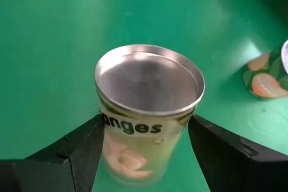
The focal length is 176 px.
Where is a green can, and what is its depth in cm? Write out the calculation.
Position in the image: (148, 106)
Edges: (104, 118), (194, 109)
Apparent span = sqrt((194 - 104)**2 + (118 - 109)**2) = 90 px
True span ~ 5.1 cm
Distance from the camera = focal length * true span / apparent span = 176 * 5.1 / 90 = 10.0 cm
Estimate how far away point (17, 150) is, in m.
0.177
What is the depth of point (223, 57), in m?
0.239
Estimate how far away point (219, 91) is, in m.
0.227
